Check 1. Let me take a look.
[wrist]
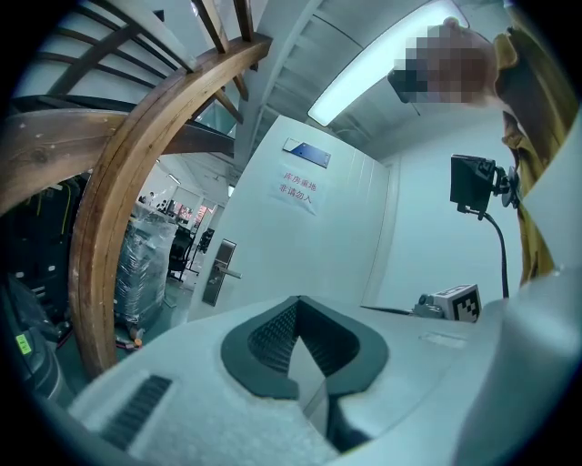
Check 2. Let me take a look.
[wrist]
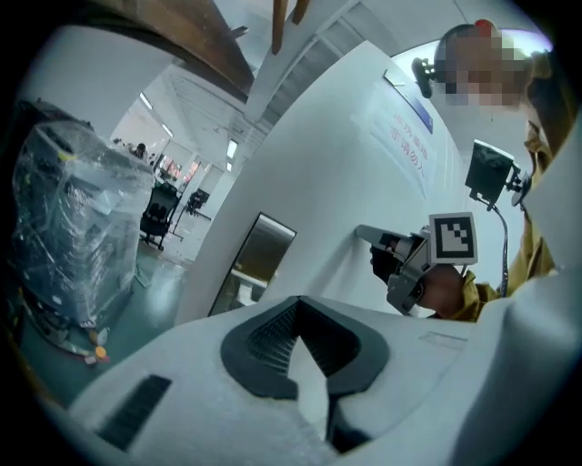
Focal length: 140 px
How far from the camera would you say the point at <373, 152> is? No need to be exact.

~26 cm.

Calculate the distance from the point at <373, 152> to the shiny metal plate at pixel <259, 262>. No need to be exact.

~33 cm.

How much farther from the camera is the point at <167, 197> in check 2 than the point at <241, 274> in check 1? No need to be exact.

139 cm.

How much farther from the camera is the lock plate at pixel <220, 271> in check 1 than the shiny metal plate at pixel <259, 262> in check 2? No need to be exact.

38 cm.

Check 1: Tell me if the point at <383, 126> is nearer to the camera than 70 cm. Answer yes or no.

No.

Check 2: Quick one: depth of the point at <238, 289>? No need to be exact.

~20 cm.

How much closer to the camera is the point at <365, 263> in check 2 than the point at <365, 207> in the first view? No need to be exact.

51 cm.

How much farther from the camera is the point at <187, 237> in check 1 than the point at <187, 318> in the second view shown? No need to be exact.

251 cm.

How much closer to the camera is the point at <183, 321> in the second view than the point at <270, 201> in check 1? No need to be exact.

51 cm.

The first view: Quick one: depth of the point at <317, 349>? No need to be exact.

~8 cm.

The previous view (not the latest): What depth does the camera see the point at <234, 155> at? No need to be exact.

~214 cm.

